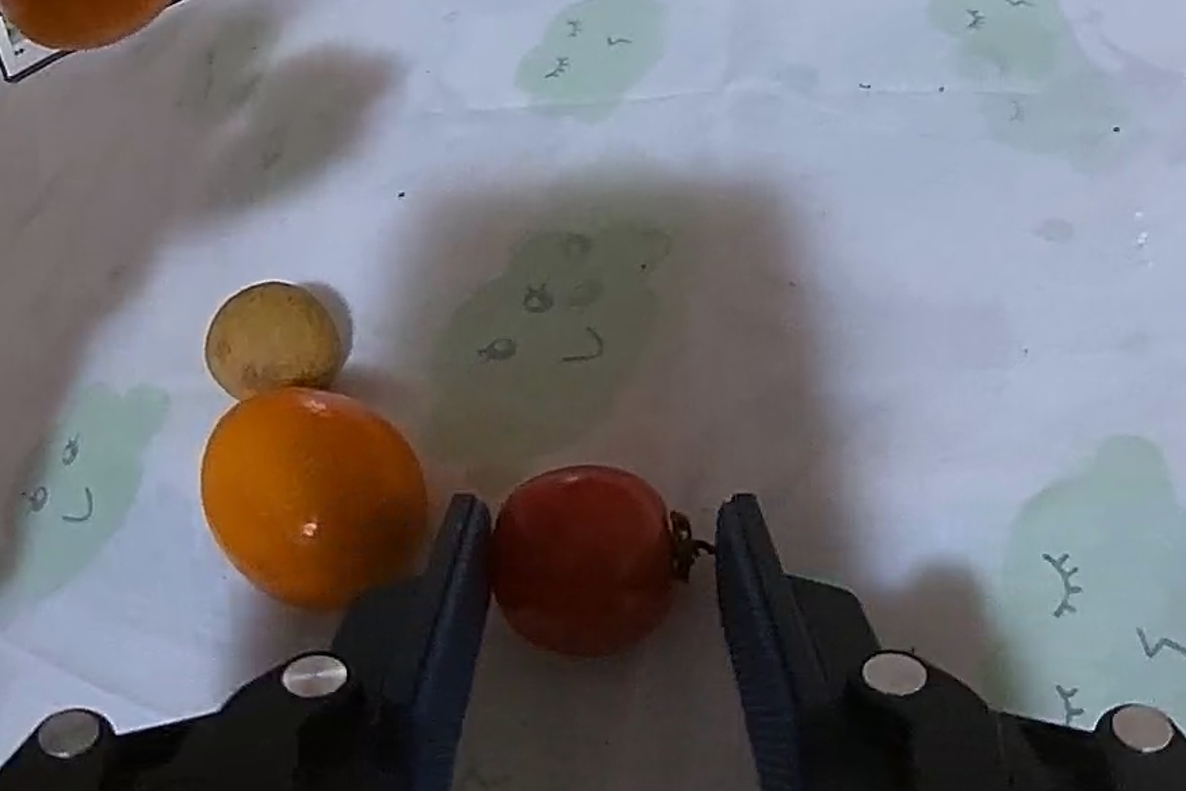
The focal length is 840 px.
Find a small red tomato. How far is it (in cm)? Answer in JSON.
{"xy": [586, 551], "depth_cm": 11.4}
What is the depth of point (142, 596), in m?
0.146
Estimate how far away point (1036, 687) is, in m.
0.104
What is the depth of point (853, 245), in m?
0.169
